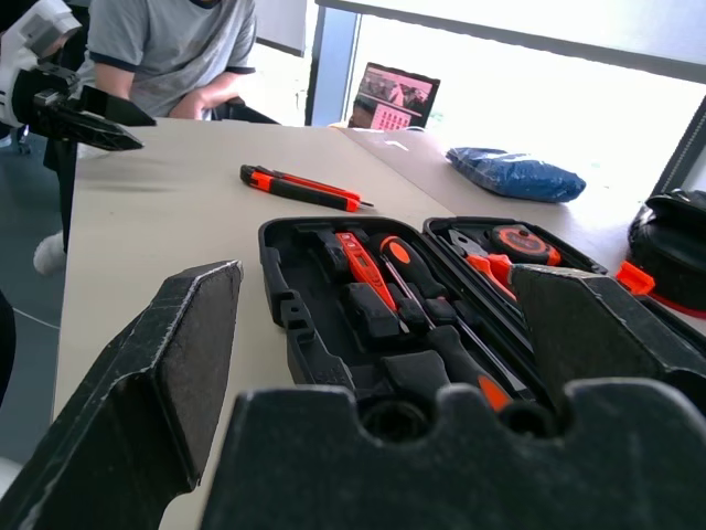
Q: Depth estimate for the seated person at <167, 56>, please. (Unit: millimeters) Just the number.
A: 1105
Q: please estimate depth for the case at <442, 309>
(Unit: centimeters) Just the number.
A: 29
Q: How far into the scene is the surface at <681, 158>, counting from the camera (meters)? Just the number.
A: 0.83
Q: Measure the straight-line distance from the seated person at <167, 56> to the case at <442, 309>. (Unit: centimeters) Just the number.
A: 112
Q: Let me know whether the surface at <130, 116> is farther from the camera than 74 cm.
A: nope
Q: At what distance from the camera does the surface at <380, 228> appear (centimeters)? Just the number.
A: 38
